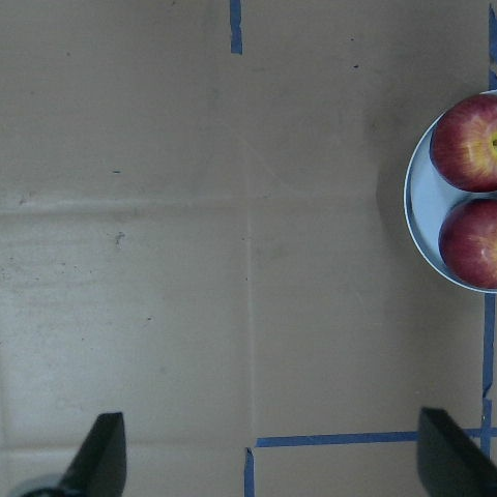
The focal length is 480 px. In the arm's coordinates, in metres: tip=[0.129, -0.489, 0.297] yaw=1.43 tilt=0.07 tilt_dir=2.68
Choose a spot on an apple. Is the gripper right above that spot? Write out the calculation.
Apple: at (485, 139)
Spot straight below the gripper: (242, 299)
Gap right in the picture ≈ 0.185 m
Gap up in the picture ≈ 0.130 m
Picture right, in the arm's axes = (cos(yaw), sin(yaw)) = (cos(1.43), sin(1.43)) = (0.140, 0.990)
Picture up, in the arm's axes = (-sin(yaw), cos(yaw)) = (-0.990, 0.140)
Move = gap right × picture right + gap up × picture up = 0.185 × (0.140, 0.990) + 0.130 × (-0.990, 0.140) = (-0.103, 0.201) m
Goal = tip + move = (0.129, -0.489) + (-0.103, 0.201) = (0.026, -0.288) m
Distance to move = √((-0.103)² + 0.201²) = 0.226 m
Lined up (within 0.02 m)? 0.226 ≥ 0.02, so no
